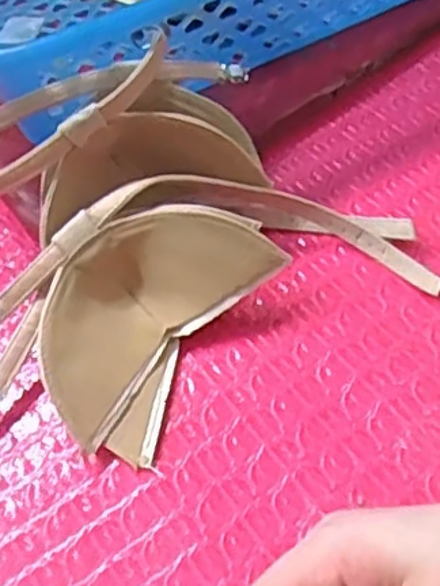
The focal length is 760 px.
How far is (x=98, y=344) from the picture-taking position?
35.0 centimetres

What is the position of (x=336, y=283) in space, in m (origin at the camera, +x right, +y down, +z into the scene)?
(0.058, -0.005, 0.384)

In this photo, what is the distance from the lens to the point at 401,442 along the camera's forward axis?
334mm

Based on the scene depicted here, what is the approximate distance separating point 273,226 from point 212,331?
0.240 ft

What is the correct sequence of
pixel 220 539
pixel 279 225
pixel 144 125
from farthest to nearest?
pixel 279 225 > pixel 144 125 > pixel 220 539

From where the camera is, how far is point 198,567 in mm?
309

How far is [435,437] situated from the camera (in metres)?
0.33

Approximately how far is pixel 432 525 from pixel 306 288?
17.4 cm

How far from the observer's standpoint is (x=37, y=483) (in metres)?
0.34

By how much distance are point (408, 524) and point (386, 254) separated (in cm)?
18.4

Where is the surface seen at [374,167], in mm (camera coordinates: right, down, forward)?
(88, -71, 429)

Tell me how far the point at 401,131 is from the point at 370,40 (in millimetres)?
76

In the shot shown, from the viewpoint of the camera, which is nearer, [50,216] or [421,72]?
[50,216]

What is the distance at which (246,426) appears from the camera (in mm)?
343

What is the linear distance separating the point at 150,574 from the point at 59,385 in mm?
85

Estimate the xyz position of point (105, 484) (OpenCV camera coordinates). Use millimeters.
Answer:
(-49, 80, 332)

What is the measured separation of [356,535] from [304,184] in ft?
0.76

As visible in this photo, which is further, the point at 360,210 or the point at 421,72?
the point at 421,72

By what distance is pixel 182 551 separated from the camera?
0.31m

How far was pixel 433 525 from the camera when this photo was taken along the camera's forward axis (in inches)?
8.80

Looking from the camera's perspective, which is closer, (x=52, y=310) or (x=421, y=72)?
(x=52, y=310)

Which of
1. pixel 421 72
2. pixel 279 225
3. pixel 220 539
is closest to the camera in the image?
pixel 220 539

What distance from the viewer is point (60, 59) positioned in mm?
351
